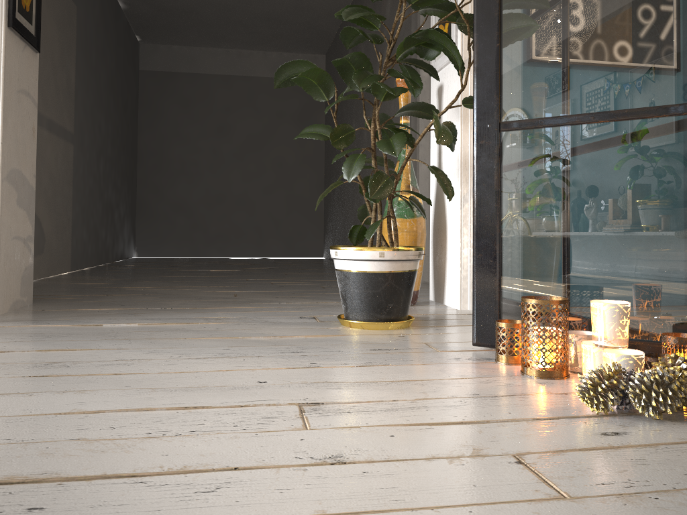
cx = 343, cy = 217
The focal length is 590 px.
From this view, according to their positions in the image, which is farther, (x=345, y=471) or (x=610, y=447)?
(x=610, y=447)

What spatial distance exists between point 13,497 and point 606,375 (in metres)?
0.98

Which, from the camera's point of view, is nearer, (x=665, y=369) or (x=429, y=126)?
(x=665, y=369)

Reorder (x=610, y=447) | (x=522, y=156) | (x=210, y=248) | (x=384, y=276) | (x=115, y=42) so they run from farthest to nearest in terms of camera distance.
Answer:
1. (x=210, y=248)
2. (x=115, y=42)
3. (x=384, y=276)
4. (x=522, y=156)
5. (x=610, y=447)

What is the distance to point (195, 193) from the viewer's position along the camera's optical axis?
840 cm

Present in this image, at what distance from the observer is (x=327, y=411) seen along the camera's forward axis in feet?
3.72

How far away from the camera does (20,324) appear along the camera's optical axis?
2129 mm

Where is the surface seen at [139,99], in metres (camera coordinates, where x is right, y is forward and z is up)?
(-2.85, 8.30, 1.64)

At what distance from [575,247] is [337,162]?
609 centimetres

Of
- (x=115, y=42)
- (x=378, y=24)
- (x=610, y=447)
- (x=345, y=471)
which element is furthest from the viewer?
(x=115, y=42)

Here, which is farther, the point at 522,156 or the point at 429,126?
the point at 429,126

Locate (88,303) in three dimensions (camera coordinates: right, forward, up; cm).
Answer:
(-122, 283, -41)

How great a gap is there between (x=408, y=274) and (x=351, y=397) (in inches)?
37.9

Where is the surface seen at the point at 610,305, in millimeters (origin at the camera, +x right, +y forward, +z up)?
(566, 1259, -188)

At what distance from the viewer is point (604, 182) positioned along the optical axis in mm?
1581

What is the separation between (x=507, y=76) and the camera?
174cm

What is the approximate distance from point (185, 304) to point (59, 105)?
2688 mm

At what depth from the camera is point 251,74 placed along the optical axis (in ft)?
28.2

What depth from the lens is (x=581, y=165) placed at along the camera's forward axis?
1.61 meters

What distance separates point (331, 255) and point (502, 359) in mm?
831

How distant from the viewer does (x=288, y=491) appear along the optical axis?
0.78m

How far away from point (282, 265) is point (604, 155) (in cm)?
516

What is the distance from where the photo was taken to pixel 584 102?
162cm
